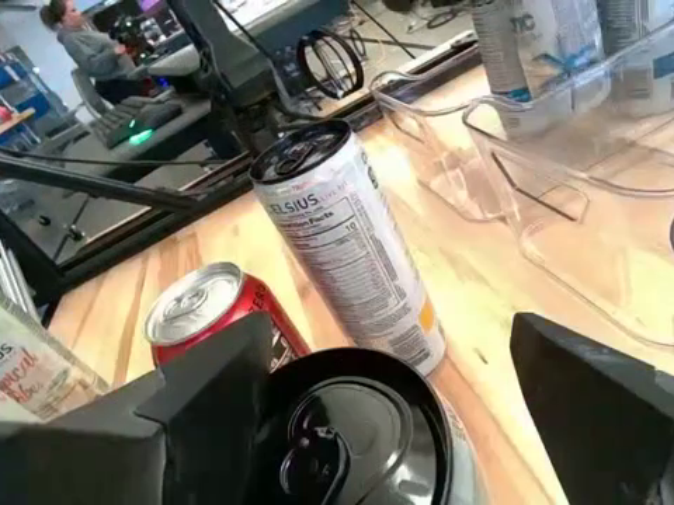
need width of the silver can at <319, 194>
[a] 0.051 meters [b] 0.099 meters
a
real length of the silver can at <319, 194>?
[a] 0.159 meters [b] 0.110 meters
a
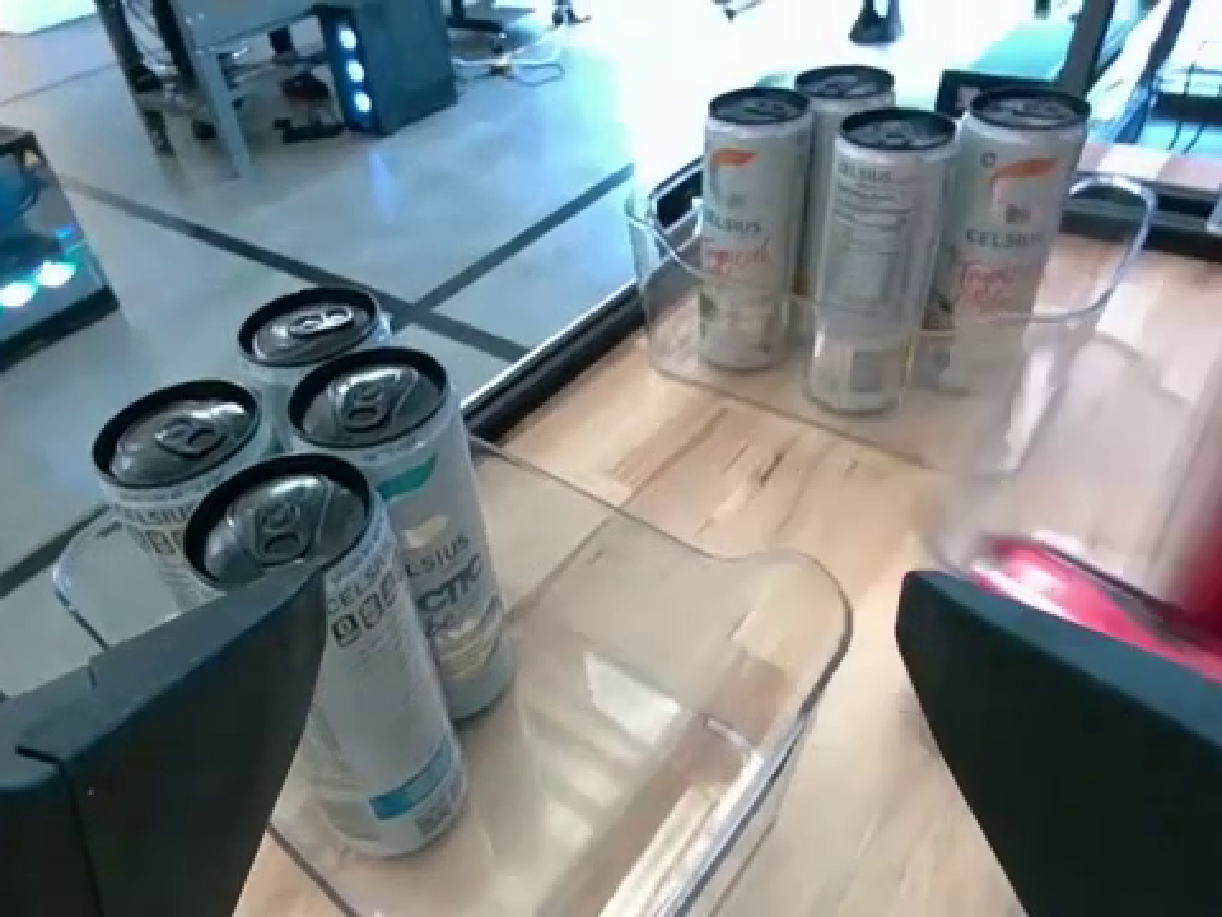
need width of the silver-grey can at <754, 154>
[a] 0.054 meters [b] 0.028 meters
a
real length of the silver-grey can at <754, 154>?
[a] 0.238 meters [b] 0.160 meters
b
